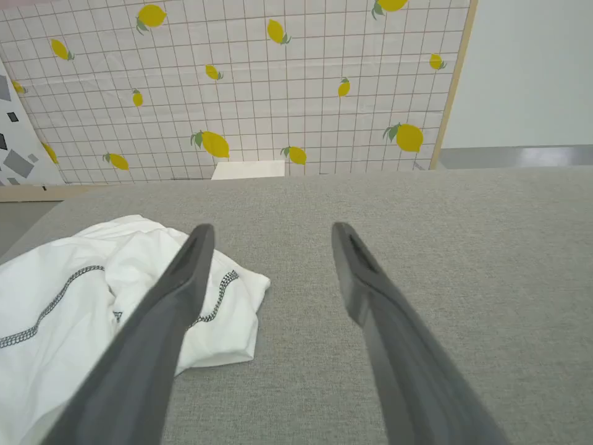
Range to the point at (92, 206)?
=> Estimated at 41.8 cm.
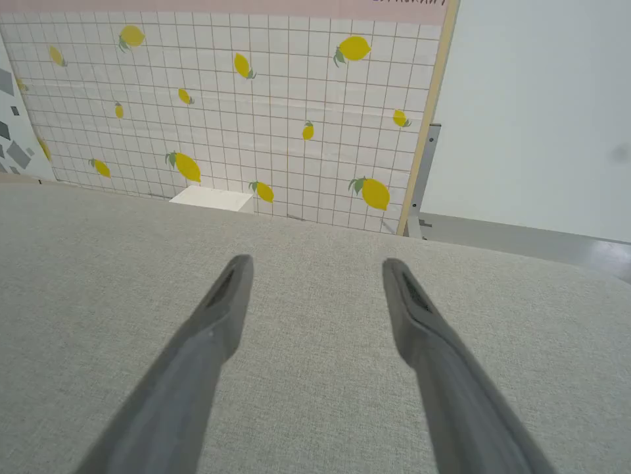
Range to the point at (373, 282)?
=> Estimated at 35.8 cm.
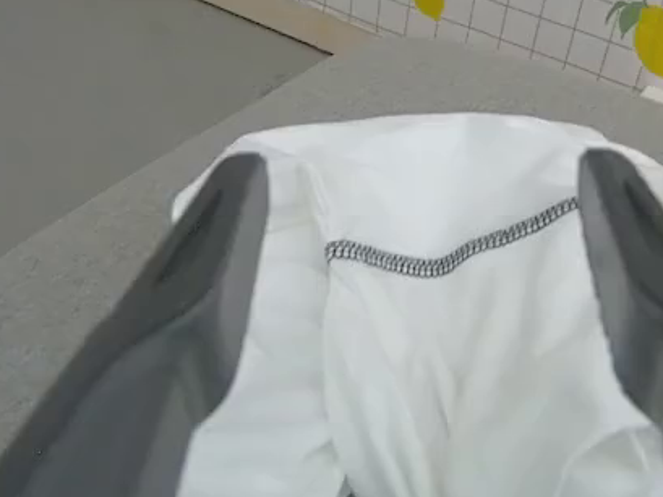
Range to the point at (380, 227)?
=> Estimated at 30.4 cm.
